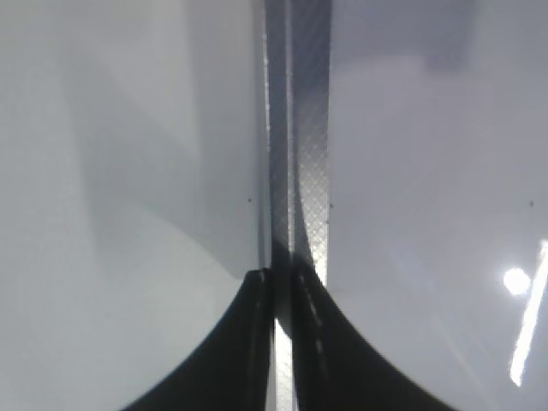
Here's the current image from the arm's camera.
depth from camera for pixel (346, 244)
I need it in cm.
11.1 cm.

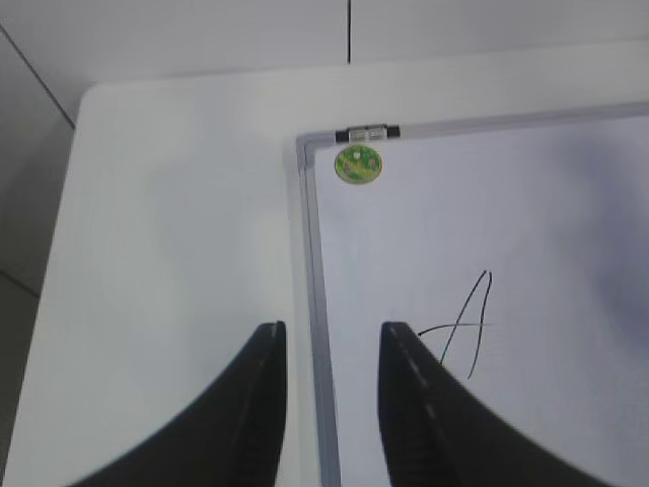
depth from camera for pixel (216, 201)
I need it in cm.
53.6 cm.

